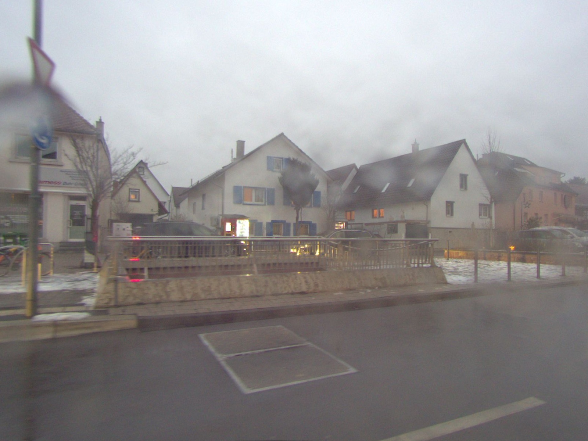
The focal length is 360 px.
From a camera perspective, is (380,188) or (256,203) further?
(380,188)

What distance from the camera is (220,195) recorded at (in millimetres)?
24657

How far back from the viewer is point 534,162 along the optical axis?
179 feet

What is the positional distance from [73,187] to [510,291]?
2015cm

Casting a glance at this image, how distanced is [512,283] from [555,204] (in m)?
47.3

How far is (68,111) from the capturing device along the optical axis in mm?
5225

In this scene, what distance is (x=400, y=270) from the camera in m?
8.52

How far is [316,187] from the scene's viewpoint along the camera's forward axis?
27055 millimetres

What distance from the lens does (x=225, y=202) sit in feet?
78.8

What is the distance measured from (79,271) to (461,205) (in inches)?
1248

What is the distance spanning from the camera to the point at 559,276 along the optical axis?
10890 millimetres

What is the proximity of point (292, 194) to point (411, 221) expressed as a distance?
44.8ft

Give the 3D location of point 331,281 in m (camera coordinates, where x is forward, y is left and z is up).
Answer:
(7.55, -0.78, -1.22)

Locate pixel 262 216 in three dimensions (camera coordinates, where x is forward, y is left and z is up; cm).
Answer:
(2513, 219, 25)

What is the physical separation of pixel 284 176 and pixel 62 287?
17.9 meters

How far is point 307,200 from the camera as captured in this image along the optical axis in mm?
26982

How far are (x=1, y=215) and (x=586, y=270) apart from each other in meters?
25.4

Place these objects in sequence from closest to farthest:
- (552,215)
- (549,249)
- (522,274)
1. (522,274)
2. (549,249)
3. (552,215)

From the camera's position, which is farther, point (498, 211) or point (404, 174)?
point (498, 211)

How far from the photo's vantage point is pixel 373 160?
141 feet

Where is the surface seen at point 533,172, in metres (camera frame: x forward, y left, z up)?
(47.96, -30.75, 5.98)

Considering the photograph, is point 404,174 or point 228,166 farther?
point 404,174

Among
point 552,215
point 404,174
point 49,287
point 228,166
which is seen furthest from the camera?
point 552,215
